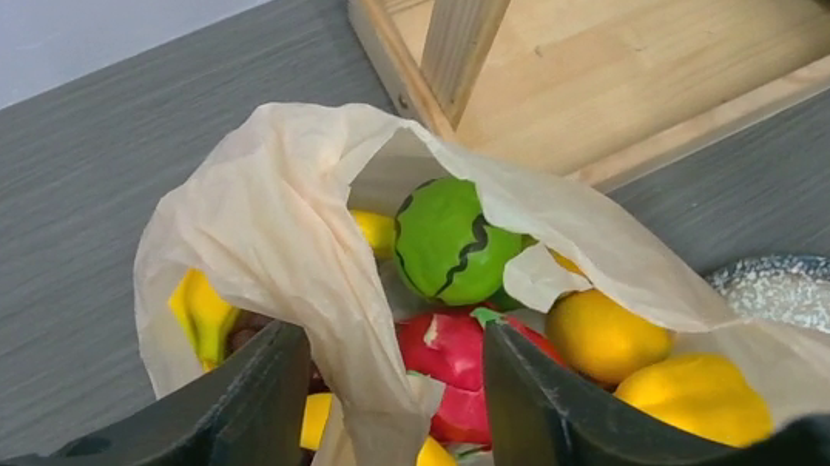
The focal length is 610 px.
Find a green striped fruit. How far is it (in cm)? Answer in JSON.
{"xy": [452, 243], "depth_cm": 34.5}
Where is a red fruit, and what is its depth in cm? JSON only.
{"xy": [445, 354], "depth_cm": 36.6}
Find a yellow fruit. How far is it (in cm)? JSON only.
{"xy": [602, 334], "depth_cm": 38.3}
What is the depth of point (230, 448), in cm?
8.2
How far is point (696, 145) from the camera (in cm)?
48.7
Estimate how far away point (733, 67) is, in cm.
53.3
